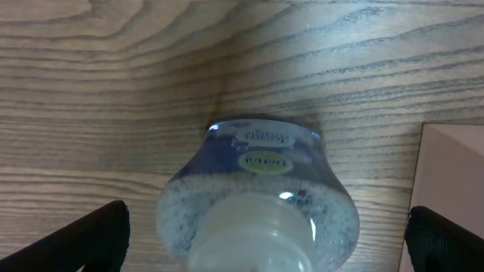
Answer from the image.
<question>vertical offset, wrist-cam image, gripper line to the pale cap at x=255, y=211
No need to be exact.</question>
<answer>up 2mm</answer>
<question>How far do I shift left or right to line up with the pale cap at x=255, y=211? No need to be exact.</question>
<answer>left 4mm</answer>
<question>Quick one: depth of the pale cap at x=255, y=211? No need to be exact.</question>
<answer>around 94mm</answer>
